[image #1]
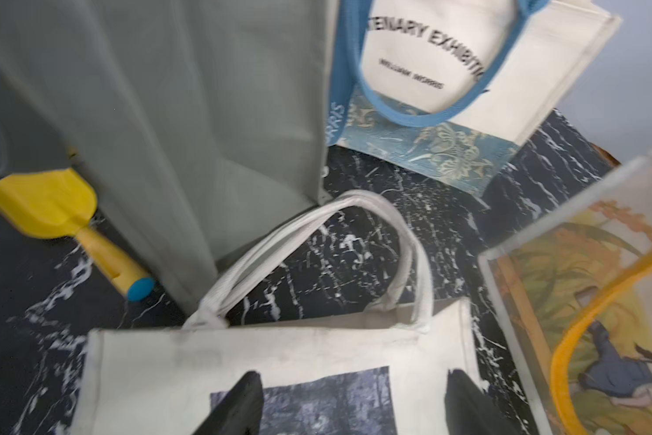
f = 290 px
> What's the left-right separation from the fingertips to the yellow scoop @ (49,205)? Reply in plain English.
With respect to the gripper tips, the lateral displacement of the yellow scoop @ (49,205) is 31.8 centimeters left.
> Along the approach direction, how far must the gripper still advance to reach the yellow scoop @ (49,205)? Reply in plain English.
In the gripper's forward direction, the gap from the tips to the yellow scoop @ (49,205) measures 21.6 centimeters.
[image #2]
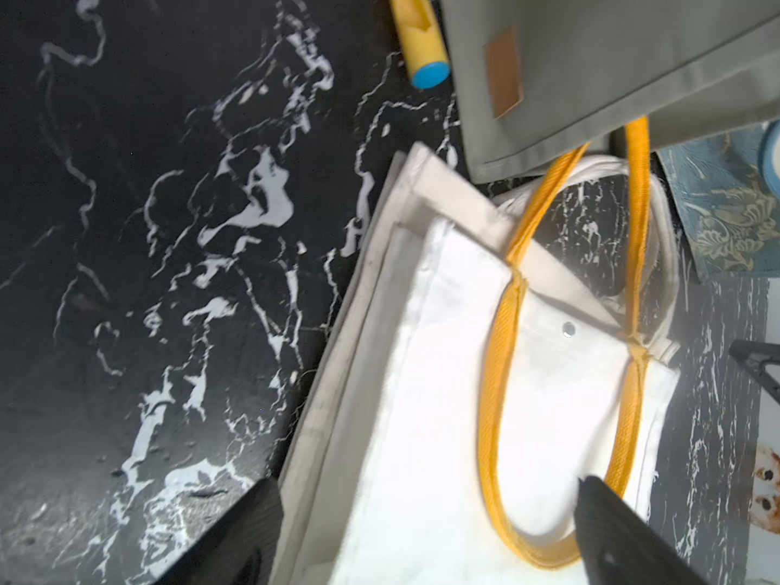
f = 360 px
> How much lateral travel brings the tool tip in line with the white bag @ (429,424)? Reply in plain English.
The off-center distance of the white bag @ (429,424) from the gripper centerline is 0.1 centimeters left.
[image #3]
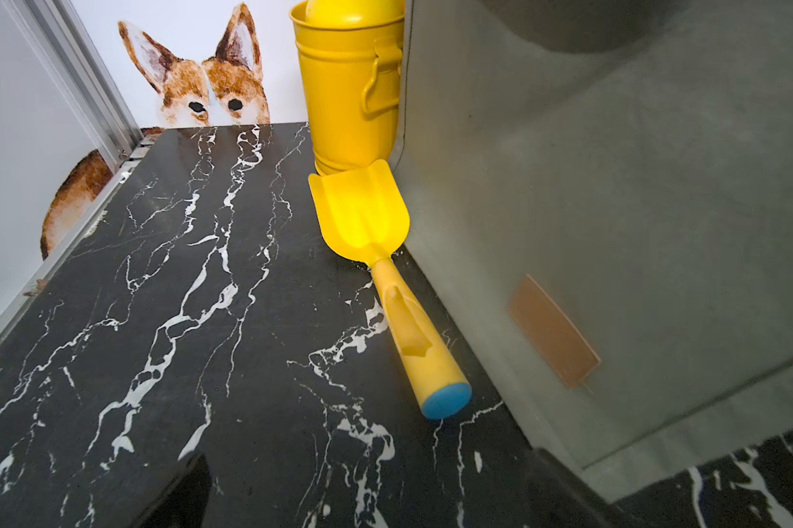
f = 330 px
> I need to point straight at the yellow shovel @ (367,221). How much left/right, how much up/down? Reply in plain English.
For the TCP to aim directly at the yellow shovel @ (367,221), the required in-plane correction is 0.1 centimeters left and 1.7 centimeters up.
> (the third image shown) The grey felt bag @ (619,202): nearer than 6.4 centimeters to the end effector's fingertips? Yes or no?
no
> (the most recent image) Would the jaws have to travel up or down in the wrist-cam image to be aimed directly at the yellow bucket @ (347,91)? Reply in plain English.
In the wrist camera image, pointing straight at the yellow bucket @ (347,91) requires the gripper to move up.
